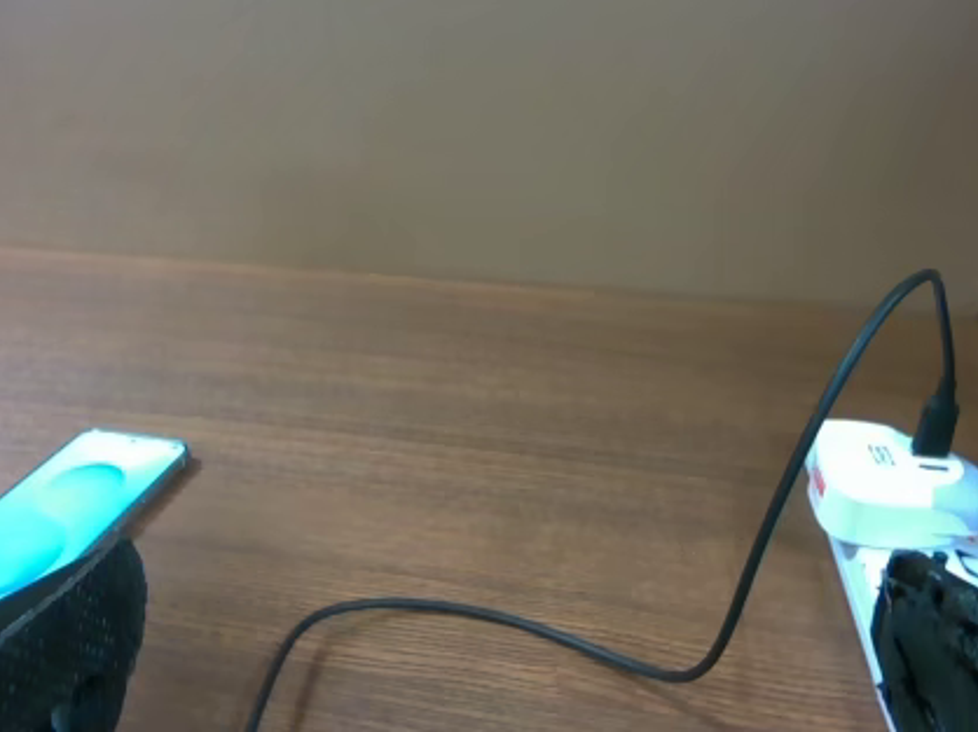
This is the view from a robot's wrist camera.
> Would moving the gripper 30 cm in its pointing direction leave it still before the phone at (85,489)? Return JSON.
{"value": false}
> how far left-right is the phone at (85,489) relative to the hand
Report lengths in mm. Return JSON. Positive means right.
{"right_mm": -215}
